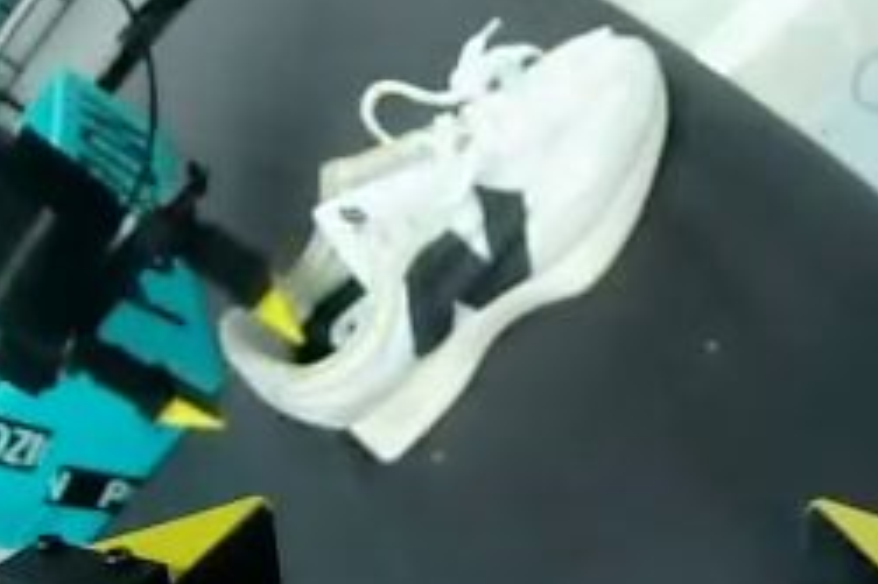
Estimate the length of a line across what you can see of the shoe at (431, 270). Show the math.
Real span ~ 25.5 cm
Edges: (334, 428), (576, 39)
Span in pixels = sqrt((576 - 334)**2 + (428 - 39)**2) = 458 px
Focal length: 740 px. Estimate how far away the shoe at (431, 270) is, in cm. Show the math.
Depth = focal length * real span / span in pixels = 740 * 25.5 / 458 = 41.2 cm
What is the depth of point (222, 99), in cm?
73.3
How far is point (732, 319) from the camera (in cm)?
35.8
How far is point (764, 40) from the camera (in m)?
1.367
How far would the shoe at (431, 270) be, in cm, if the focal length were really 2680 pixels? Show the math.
Depth = focal length * real span / span in pixels = 2680 * 25.5 / 458 = 149.2 cm
